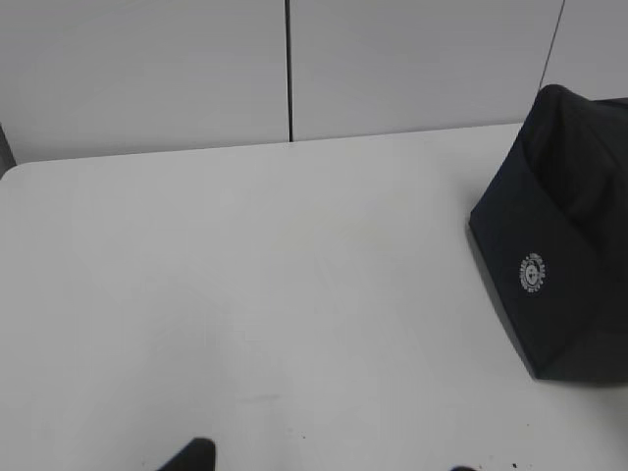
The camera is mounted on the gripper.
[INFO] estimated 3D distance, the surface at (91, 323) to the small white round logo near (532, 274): 41 cm
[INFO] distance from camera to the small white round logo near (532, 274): 42 cm
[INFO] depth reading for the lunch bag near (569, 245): 38 cm
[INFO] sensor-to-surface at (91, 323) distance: 47 cm
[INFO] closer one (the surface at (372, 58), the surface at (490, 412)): the surface at (490, 412)
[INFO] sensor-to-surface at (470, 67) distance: 68 cm
